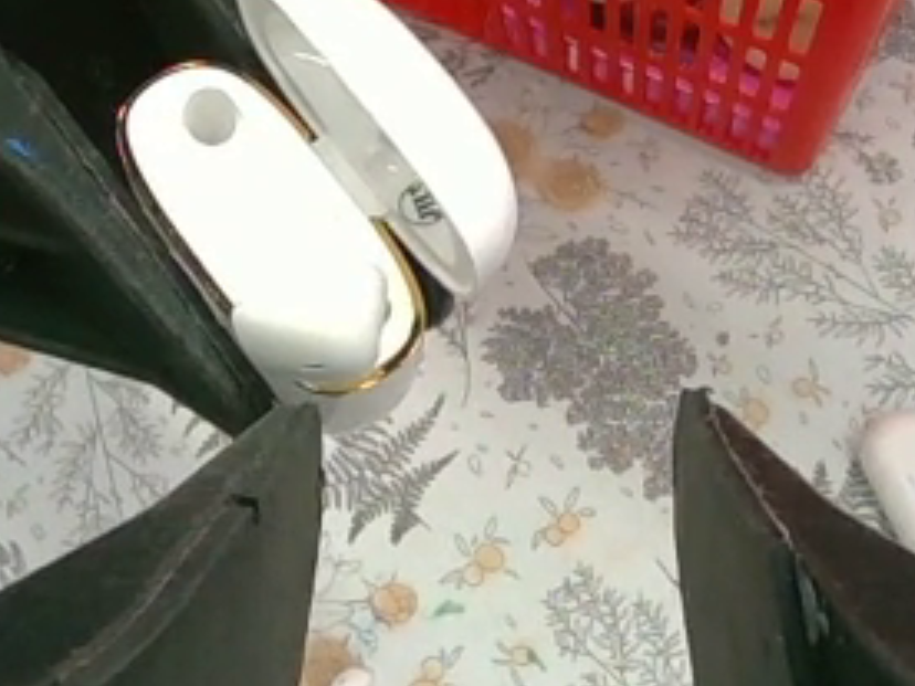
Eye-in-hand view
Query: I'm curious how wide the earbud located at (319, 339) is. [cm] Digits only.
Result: 1.9
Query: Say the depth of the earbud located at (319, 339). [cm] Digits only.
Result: 16.4
